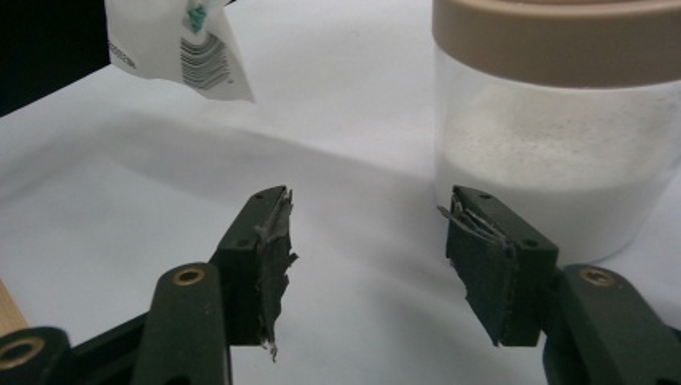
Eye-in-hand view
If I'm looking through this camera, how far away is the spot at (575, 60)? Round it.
7 centimetres
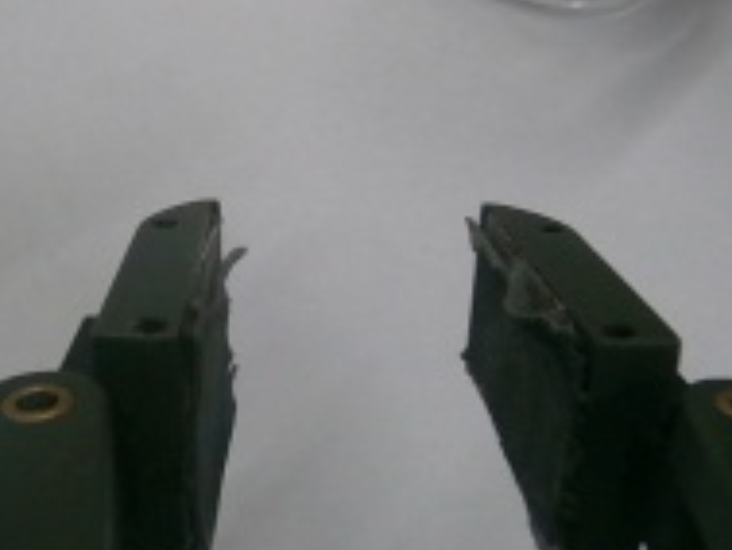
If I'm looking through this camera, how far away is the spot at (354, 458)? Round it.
15 centimetres
